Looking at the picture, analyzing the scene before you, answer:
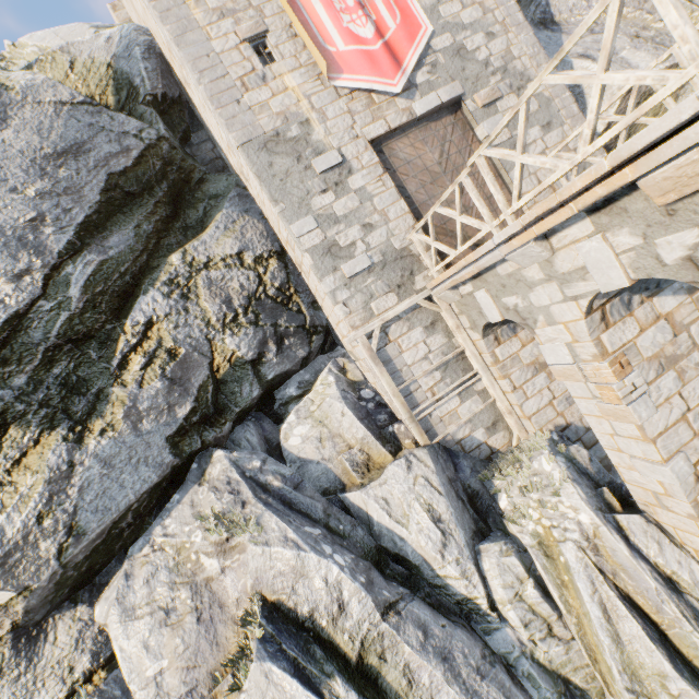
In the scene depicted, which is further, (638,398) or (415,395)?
(415,395)

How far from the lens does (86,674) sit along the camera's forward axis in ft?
22.0

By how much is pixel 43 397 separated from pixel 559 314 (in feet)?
33.0

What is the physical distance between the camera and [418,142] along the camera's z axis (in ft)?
30.9

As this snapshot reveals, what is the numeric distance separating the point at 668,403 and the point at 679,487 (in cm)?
132

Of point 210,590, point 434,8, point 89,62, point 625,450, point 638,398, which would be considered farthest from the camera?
point 89,62

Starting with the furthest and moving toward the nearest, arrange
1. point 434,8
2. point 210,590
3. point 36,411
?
point 434,8 > point 36,411 > point 210,590

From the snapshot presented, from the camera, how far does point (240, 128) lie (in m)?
8.50

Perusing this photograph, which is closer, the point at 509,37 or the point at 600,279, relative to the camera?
the point at 600,279

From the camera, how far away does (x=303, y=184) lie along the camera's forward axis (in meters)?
8.65

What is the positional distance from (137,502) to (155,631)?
7.81 ft

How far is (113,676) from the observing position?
6676 millimetres

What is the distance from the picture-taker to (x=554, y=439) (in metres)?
8.00

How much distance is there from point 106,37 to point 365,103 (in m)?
8.11

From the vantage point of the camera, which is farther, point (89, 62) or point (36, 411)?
point (89, 62)

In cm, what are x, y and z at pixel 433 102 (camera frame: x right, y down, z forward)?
(220, -653, 922)

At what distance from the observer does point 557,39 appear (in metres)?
11.6

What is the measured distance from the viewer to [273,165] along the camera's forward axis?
858 centimetres

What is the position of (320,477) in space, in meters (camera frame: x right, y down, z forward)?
(-0.68, 3.02, 8.23)

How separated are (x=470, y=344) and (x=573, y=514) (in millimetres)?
4086

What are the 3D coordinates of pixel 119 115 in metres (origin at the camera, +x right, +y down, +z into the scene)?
(-6.18, -6.30, 9.40)

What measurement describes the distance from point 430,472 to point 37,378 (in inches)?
336

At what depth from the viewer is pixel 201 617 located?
6.47 meters
